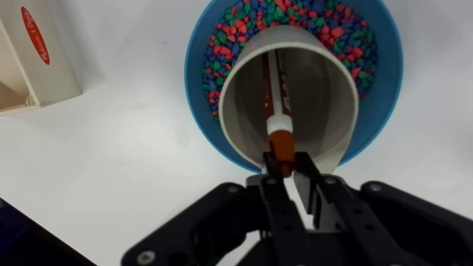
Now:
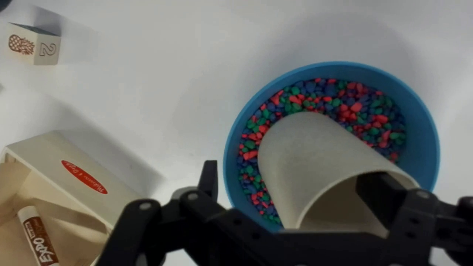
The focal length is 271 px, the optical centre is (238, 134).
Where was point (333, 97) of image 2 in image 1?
[319, 15]
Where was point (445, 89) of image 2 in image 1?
[430, 54]
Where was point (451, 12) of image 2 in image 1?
out of view
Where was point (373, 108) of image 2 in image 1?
[353, 38]
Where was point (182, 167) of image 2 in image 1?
[152, 53]
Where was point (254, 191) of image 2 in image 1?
[213, 89]
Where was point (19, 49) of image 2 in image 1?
out of view
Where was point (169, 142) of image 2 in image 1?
[146, 21]
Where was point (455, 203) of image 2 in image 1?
[394, 171]
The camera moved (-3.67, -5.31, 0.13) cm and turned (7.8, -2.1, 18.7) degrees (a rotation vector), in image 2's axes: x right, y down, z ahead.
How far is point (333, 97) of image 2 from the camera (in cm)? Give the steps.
Match in image 1: (319, 15)
Lens distortion: small
Without the rotation = (319, 15) rotated by (-7.8, 2.1, -18.7) degrees = (290, 35)
Parallax in y = 35 − 97 = -62 px
Pixels from centre = 35 − 134 = -99 px
Depth = (focal length × move down − pixels from centre × move ahead) ÷ parallax = (271 × (-5.31) − (-99) × 0.13) ÷ (-62) = (-1439.01 − (-12.87)) ÷ (-62) = -1426.14 ÷ (-62) = 23.0 cm
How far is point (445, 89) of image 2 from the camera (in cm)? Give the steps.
Match in image 1: (430, 54)
Lens distortion: small
Without the rotation = (430, 54) rotated by (-7.8, 2.1, -18.7) degrees = (406, 34)
Parallax in y = 34 − 89 = -55 px
Pixels from centre = 34 − 134 = -100 px
Depth = (focal length × move down − pixels from centre × move ahead) ÷ parallax = (271 × (-5.31) − (-100) × 0.13) ÷ (-55) = (-1439.01 − (-13)) ÷ (-55) = -1426.01 ÷ (-55) = 25.9 cm
